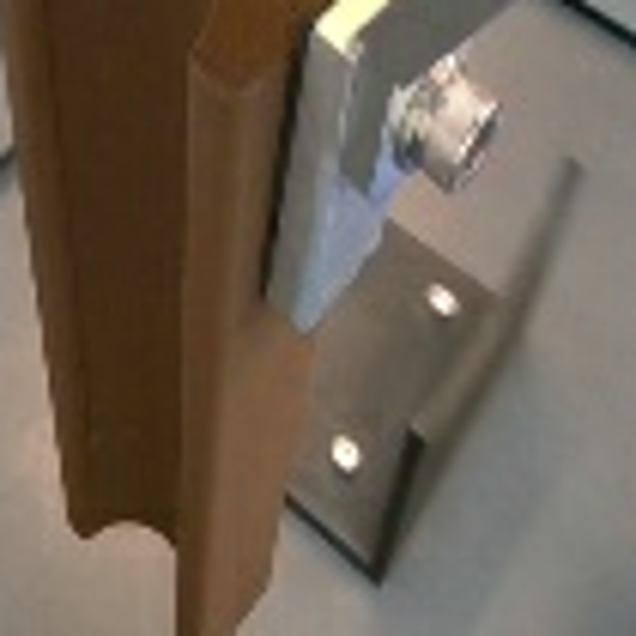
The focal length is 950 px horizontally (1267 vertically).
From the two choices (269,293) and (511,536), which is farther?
(511,536)

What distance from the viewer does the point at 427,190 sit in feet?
1.54

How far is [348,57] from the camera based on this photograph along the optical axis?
0.350ft

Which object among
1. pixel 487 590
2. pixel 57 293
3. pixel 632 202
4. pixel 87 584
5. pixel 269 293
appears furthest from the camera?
pixel 632 202

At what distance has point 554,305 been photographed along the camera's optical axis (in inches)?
17.50

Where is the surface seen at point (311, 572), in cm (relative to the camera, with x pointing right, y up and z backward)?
(-0.3, -7.2, -36.4)

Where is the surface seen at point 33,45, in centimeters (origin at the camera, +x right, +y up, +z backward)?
(-4.2, 3.1, -13.7)

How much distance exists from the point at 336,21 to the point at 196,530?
89mm

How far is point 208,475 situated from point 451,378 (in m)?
0.19

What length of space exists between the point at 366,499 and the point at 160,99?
9.63 inches

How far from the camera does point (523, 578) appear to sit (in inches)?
14.85

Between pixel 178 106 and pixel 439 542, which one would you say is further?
pixel 439 542

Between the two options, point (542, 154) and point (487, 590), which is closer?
point (487, 590)

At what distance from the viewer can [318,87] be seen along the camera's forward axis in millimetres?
112

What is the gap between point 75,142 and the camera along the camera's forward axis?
0.15 metres

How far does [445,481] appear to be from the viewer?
392mm

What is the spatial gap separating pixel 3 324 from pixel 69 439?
207 millimetres

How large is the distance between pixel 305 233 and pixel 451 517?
272 millimetres

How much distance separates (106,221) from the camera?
0.549 ft

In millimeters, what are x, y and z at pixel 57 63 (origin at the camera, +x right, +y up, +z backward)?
(-40, 30, -143)

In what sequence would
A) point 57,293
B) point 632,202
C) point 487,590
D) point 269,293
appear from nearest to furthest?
point 269,293
point 57,293
point 487,590
point 632,202

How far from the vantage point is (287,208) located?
0.13 meters
